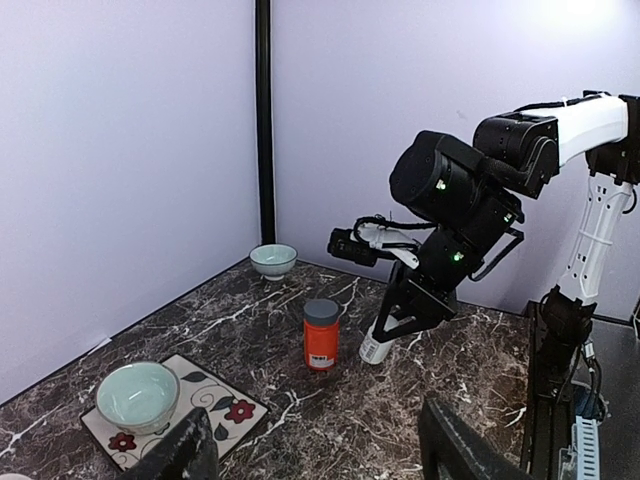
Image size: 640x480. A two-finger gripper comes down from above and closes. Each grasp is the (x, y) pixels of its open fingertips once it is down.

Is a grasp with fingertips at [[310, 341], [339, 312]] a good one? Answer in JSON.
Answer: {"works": true}

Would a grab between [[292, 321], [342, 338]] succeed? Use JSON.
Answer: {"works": true}

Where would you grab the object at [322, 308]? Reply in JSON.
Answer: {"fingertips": [[298, 324], [343, 324]]}

